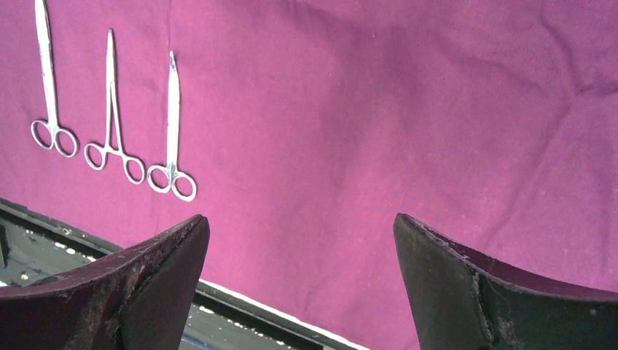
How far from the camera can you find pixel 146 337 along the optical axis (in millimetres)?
91

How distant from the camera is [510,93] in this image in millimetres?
209

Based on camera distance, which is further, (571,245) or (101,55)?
(101,55)

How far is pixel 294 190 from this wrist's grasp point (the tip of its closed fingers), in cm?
12.9

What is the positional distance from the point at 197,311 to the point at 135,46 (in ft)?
0.964

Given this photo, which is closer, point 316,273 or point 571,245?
point 571,245

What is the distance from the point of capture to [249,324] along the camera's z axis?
1.199 feet

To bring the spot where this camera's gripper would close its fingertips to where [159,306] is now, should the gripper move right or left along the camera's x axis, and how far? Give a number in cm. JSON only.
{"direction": "left", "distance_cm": 4.3}

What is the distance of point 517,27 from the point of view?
19.4 centimetres

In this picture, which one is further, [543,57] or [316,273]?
[316,273]

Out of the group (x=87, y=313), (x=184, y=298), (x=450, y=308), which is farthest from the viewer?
(x=184, y=298)

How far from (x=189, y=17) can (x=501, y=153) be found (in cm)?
25.4

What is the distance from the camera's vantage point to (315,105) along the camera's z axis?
0.801 ft

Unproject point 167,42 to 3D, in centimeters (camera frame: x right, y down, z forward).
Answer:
(-11.5, -10.9, 25.3)

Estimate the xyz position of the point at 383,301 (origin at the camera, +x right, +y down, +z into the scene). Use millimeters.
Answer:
(71, 118, 299)

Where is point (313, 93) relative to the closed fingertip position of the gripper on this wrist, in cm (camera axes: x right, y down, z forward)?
(0.7, -8.4, 9.2)

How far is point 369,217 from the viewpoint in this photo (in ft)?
0.886

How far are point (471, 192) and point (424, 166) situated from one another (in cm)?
4.1

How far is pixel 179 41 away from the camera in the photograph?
0.251m

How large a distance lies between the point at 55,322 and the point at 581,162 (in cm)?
28.4

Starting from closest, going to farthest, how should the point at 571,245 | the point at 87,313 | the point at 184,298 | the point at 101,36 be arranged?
the point at 87,313
the point at 184,298
the point at 571,245
the point at 101,36

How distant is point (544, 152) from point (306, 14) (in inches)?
7.58

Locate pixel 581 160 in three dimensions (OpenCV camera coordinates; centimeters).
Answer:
(18.6, -1.1, 21.3)

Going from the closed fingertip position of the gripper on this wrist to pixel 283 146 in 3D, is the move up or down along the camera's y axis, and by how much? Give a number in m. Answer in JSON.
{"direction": "up", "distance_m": 0.046}

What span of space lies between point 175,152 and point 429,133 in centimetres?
22.3

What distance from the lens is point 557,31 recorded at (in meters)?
0.190

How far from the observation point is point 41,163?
342 millimetres
